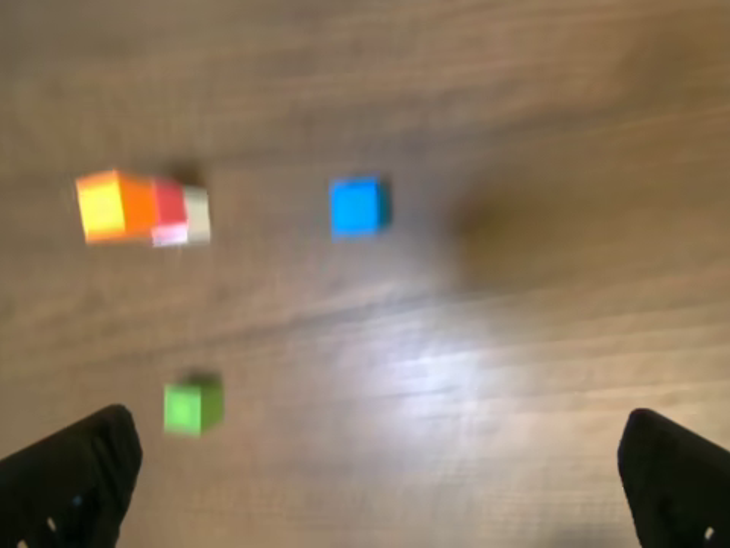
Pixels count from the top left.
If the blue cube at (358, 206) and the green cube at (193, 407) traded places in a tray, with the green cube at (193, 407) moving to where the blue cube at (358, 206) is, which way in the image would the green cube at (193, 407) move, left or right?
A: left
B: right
B
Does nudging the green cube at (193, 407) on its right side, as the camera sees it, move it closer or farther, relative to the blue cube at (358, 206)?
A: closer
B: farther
B
